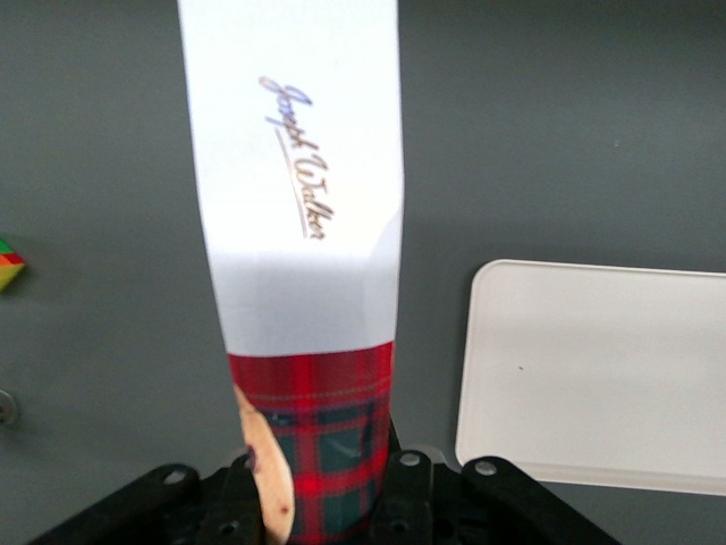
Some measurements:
- Now determine: pixel (294,78) or the tray at (596,374), which is farther from the camera?
= tray at (596,374)
- what depth is the colour cube at (10,259) at
In mm, please. Digits only.
= 495
- What's the range from the camera to pixel (72,45) (mm)? Digits only.
= 488
- distance camera pixel (298,374)
In mm, please. Digits only.
= 82
